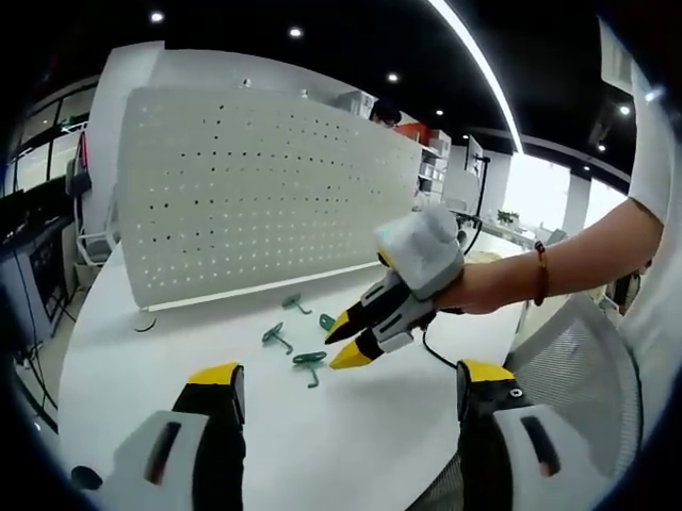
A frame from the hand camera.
Query: Figure out whether the upright white perforated mounting plate at (256, 192) or the spot at pixel (409, 231) is nearer the camera.
Result: The nearer one is the spot at pixel (409, 231).
Query: Please tell me the depth of the spot at pixel (324, 199) as seen from the camera. (Unit: cm)
Result: Somewhere near 44.9 centimeters.
Query: nearer the camera? the white round-edged table at (353, 426) or the spot at pixel (329, 175)
Result: It looks like the white round-edged table at (353, 426) is nearer.
